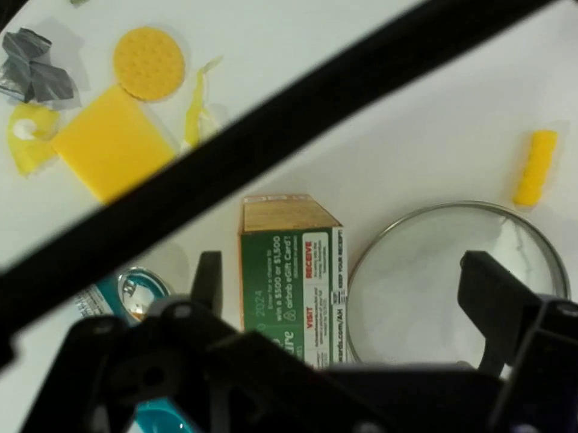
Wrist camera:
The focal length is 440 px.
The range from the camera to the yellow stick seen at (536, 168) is thirty-three centimetres.
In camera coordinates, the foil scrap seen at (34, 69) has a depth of twenty-eight centimetres.
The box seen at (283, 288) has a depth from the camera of twenty-one centimetres.
